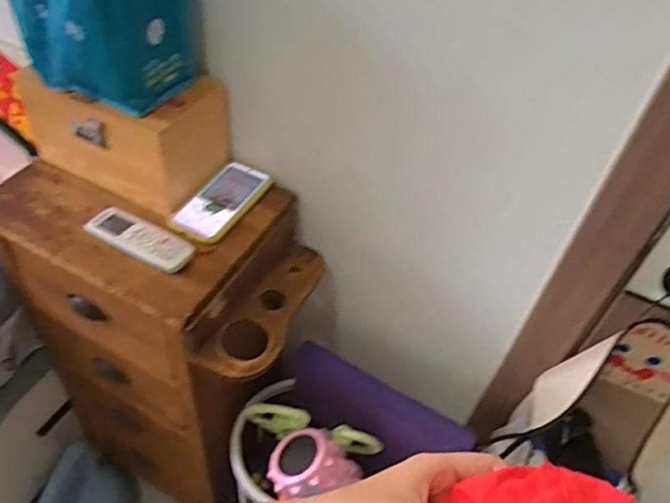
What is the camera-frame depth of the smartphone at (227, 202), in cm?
85.5
